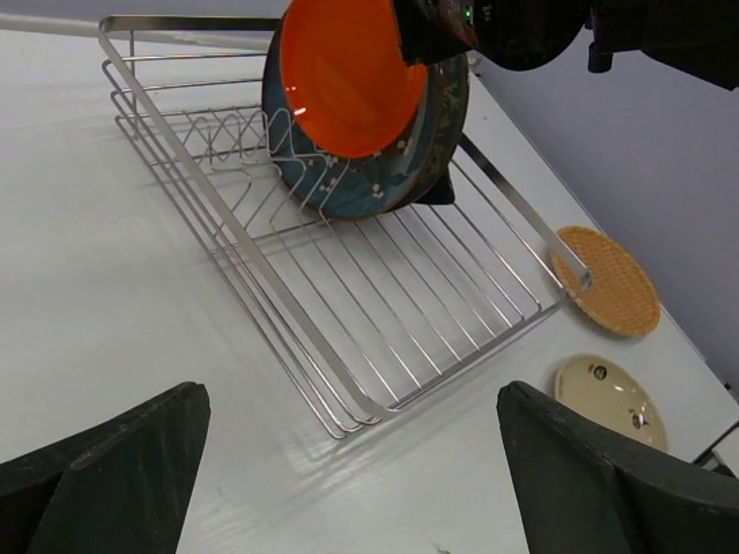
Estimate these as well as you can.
From the wrist camera view, how far is the smallest plate seen at (350,74) from the fingertips? Report lengths in cm. Round it. 39
How far is the wider plate seen at (391,177) beyond where the jaws currently end, along the gripper axis? Report lengths in cm. Round it. 33
Exercise: find the lateral displacement from the fingertips to the wider plate seen at (391,177). Report lengths in cm. Round it. right by 2
